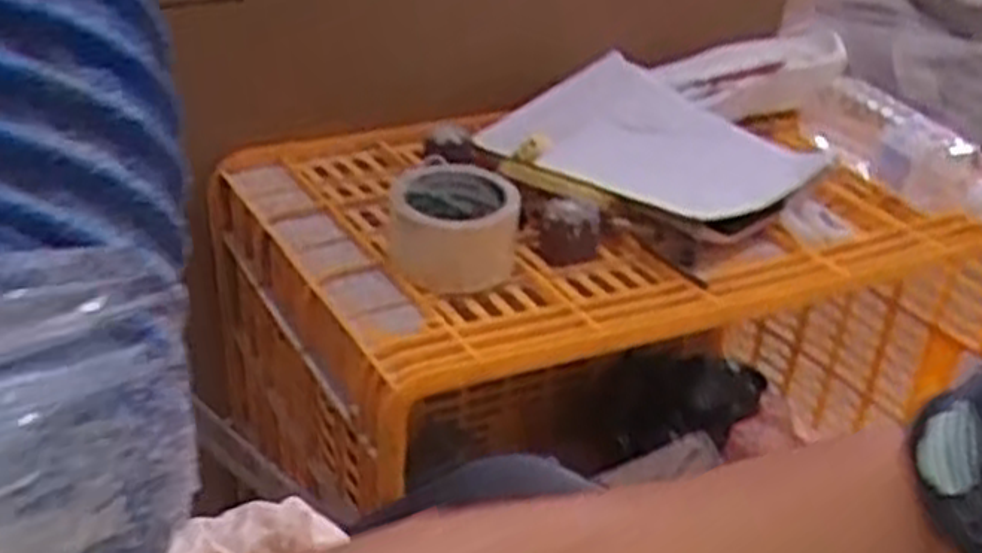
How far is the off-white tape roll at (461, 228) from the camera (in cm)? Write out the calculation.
Opposite edges: (386, 230), (518, 230)
True size: about 10.0 cm
Apparent size = 518 - 386 = 132 px
Focal length: about 1080 px
Depth = focal length * true size / apparent size = 1080 * 10.0 / 132 = 81.8 cm
